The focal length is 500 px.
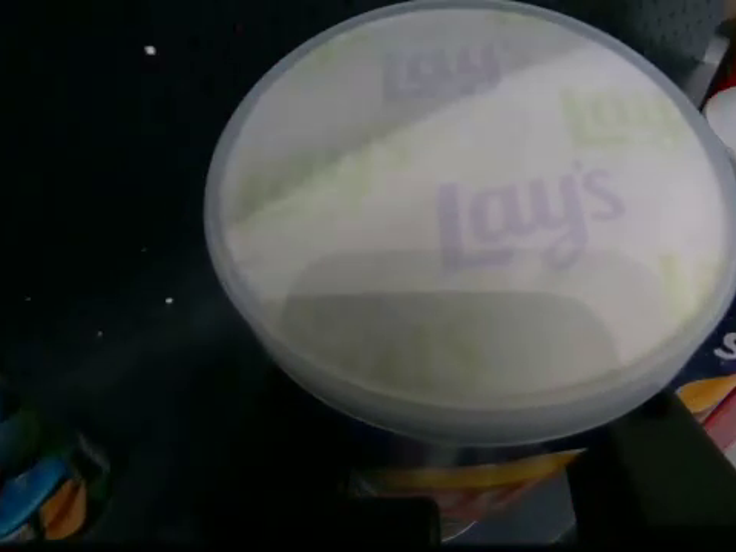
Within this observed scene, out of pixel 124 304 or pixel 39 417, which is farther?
pixel 124 304

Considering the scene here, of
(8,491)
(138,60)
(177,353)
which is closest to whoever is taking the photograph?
(8,491)

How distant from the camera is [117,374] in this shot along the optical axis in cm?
37.2

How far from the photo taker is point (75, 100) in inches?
11.69

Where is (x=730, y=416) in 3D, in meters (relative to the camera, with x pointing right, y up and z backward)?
(0.226, -0.088, -0.292)

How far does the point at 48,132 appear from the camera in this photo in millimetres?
299

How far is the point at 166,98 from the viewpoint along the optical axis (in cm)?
32.0

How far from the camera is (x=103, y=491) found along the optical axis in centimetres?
29.8

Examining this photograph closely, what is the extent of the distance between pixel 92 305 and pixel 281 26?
0.764 ft

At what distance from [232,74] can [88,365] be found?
0.23 m

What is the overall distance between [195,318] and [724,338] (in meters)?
0.35

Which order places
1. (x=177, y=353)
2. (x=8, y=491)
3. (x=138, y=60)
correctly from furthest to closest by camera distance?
(x=177, y=353)
(x=138, y=60)
(x=8, y=491)

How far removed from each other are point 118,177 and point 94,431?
0.545 ft

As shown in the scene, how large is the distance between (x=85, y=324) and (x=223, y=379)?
0.11 meters

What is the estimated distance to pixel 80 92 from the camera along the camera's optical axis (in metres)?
0.30

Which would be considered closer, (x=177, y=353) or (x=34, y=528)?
(x=34, y=528)

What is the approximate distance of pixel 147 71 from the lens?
30.7 cm

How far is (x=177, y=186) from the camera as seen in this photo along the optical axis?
35.4 centimetres

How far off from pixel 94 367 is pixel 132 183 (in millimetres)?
141

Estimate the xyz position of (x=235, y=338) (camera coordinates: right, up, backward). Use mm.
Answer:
(-99, -47, -384)

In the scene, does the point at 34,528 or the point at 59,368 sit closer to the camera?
the point at 34,528

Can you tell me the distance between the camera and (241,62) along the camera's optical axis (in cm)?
33.1

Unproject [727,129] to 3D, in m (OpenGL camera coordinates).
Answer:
(0.130, 0.053, -0.170)
